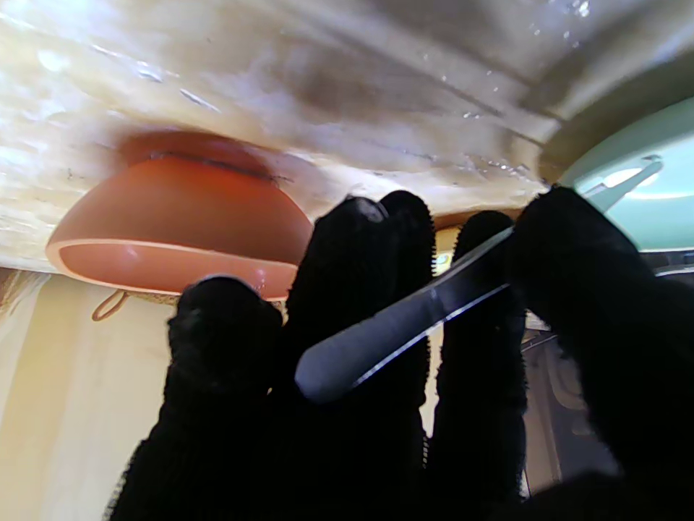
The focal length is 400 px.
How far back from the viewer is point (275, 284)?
0.19 metres

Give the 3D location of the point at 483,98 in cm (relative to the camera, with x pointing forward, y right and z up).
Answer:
(10.2, 3.6, 4.3)

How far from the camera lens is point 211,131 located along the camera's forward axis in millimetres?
126

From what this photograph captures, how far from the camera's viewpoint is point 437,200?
16.7cm

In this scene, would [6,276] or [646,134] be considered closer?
[646,134]

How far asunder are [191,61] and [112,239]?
51 mm

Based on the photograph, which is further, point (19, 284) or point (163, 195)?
point (19, 284)

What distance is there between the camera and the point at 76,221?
0.12 m

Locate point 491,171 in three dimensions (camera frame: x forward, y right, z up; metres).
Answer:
(0.138, 0.052, 0.032)

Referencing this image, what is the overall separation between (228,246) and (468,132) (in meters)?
0.08

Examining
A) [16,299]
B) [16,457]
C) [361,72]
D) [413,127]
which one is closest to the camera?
[361,72]

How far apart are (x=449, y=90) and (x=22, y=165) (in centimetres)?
16.0

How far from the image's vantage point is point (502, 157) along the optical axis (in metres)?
0.13

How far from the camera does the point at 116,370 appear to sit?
0.38 m

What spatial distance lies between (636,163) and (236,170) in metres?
0.12

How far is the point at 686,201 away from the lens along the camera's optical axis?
0.436ft

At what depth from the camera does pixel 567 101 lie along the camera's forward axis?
100 mm

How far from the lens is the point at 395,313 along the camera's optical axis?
0.08m

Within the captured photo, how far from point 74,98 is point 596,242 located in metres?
0.14

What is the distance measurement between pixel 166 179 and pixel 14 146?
0.210ft

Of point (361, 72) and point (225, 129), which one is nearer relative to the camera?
point (361, 72)

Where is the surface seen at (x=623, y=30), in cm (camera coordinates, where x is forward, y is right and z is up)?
(7.8, 5.8, 4.8)

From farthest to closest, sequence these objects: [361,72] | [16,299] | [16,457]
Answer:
1. [16,299]
2. [16,457]
3. [361,72]
